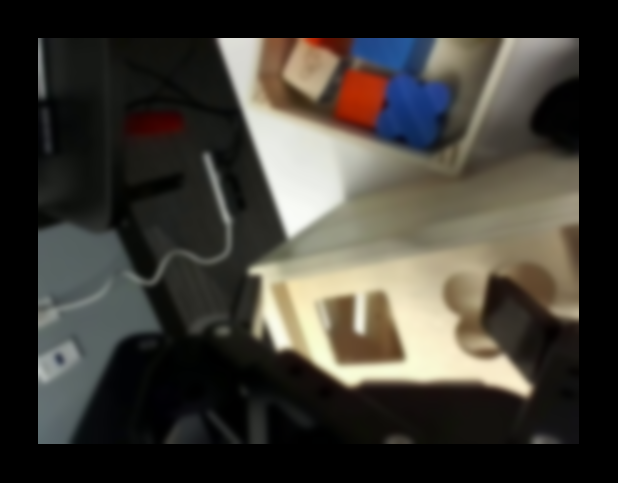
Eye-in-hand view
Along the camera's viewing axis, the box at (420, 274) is 165 mm out.
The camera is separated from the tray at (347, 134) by 237 mm.
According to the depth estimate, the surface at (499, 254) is 150 mm from the camera.
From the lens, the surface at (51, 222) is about 334 mm away.
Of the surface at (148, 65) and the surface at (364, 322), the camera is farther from the surface at (148, 65).
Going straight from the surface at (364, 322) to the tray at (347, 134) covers 119 mm.
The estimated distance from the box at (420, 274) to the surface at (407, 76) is 125 mm.
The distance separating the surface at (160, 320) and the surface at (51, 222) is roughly 1170 mm.
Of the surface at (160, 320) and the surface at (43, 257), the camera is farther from the surface at (160, 320).
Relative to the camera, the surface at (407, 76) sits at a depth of 232 mm.
